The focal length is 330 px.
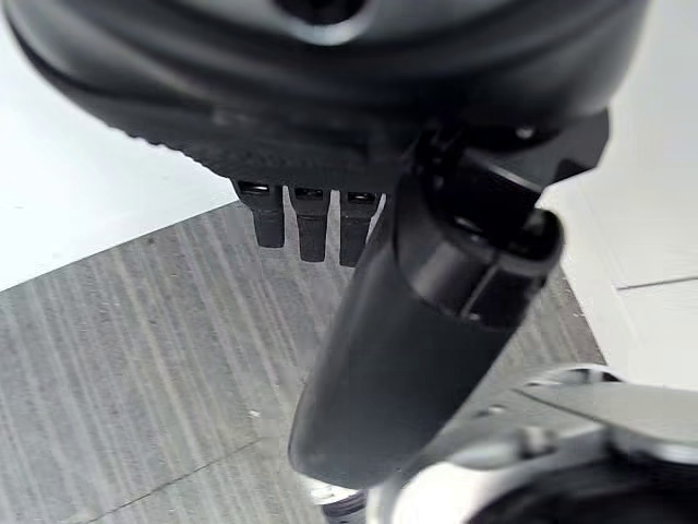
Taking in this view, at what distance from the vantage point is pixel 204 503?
0.571 m

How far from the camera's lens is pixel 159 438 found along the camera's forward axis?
0.578 metres

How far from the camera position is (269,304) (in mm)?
621

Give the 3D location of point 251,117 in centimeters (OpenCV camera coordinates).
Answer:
(-1.8, -2.4, 5.1)

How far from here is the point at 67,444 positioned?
562 millimetres

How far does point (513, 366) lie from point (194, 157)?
65.2cm

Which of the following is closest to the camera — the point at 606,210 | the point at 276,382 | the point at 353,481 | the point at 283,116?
the point at 283,116

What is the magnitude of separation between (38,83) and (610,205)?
686mm

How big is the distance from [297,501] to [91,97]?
686mm

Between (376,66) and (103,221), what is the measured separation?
2.033 feet

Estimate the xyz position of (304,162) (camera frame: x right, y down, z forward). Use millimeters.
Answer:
(-11, -21, 63)

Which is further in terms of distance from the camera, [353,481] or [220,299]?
[220,299]

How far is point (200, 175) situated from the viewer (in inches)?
19.81

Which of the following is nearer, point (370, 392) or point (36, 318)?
point (370, 392)

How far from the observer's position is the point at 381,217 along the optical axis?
62 mm

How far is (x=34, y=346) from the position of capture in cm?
57.5

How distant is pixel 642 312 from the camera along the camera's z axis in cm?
52.7

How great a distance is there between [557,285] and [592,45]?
684 millimetres

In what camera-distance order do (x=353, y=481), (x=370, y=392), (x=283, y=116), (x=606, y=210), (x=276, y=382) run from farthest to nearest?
1. (x=276, y=382)
2. (x=606, y=210)
3. (x=353, y=481)
4. (x=370, y=392)
5. (x=283, y=116)

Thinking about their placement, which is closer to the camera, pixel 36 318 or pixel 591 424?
pixel 591 424

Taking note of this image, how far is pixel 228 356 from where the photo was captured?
60.5 cm

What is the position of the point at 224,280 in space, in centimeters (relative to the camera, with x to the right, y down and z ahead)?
(-26.3, 1.1, 61.8)

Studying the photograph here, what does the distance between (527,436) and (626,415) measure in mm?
30
